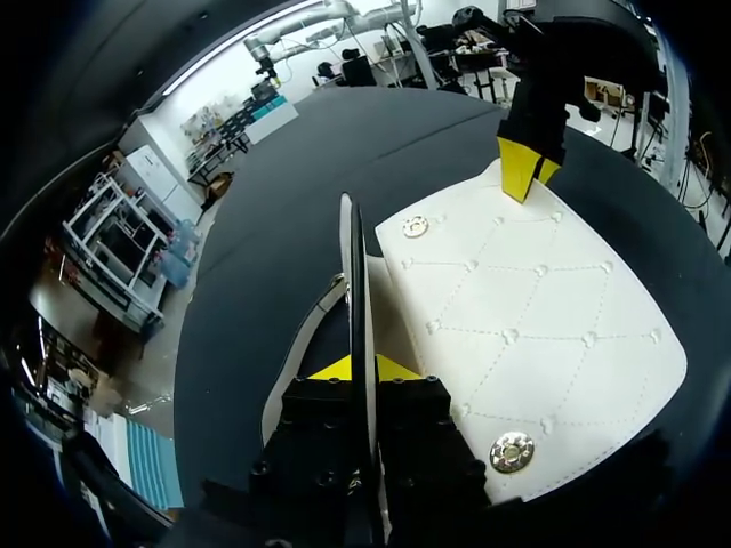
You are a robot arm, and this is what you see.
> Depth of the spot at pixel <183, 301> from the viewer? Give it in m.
2.200
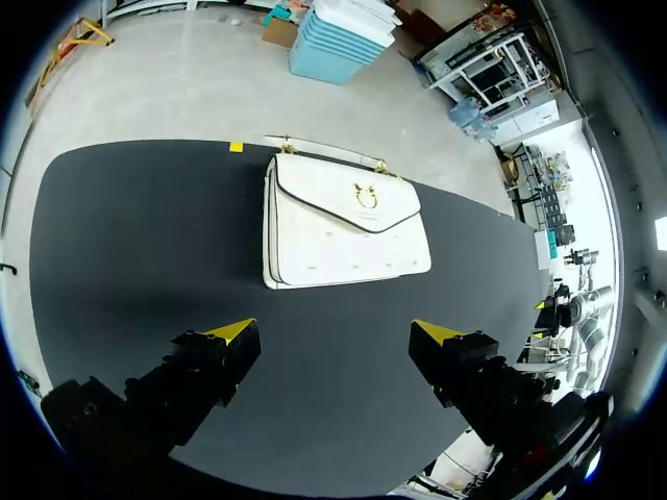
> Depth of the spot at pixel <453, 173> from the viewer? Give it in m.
2.167
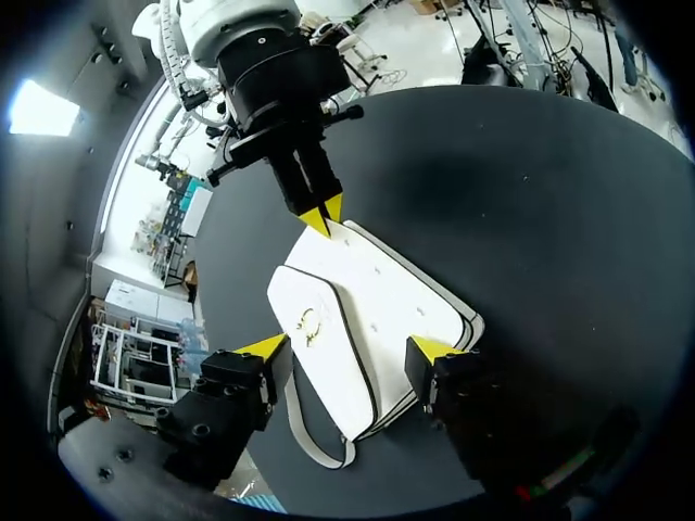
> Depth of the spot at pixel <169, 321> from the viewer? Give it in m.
3.365
